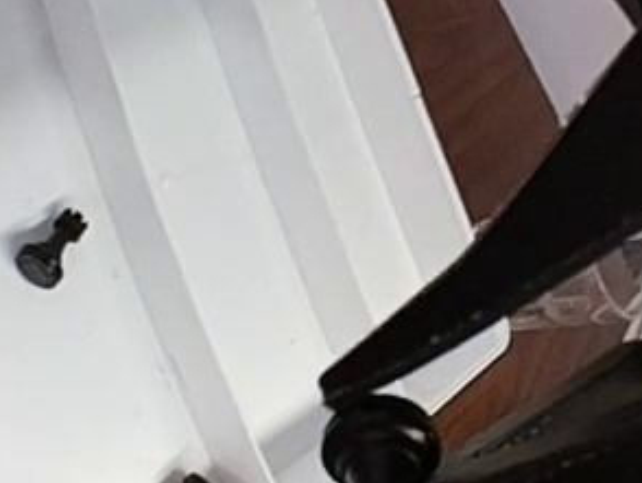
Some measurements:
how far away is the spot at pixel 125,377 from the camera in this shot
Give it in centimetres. 26 centimetres
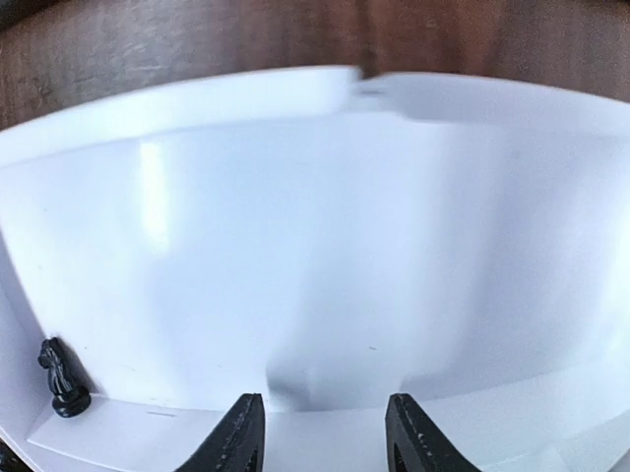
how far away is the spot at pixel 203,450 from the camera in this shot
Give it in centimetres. 6 centimetres
